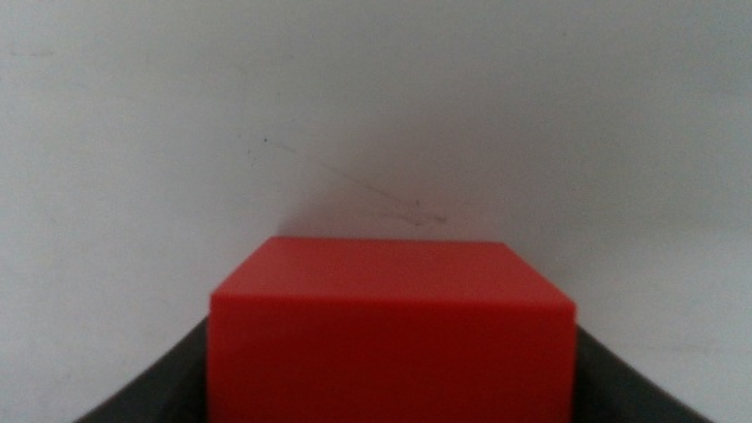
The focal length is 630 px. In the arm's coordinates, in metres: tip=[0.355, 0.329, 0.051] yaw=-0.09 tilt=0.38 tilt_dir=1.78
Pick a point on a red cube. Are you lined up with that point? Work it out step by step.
Red cube: pixel (392, 341)
Spot straight below the gripper: (383, 354)
Gap right in the image ≈ 0.003 m
Gap up in the image ≈ 0.009 m
Image right, in the arm's axes = (cos(yaw), sin(yaw)) = (cos(-0.09), sin(-0.09)) = (0.996, -0.090)
Image up, in the arm's axes = (-sin(yaw), cos(yaw)) = (0.090, 0.996)
Move = gap right × image right + gap up × image up = 0.003 × (0.996, -0.090) + 0.009 × (0.090, 0.996) = (0.004, 0.009) m
New position = tip + move = (0.355, 0.329) + (0.004, 0.009) = (0.359, 0.338) m
Distance to move = √(0.004² + 0.009²) = 0.010 m
Lined up (within 0.02 m)? 0.010 < 0.02, so yes
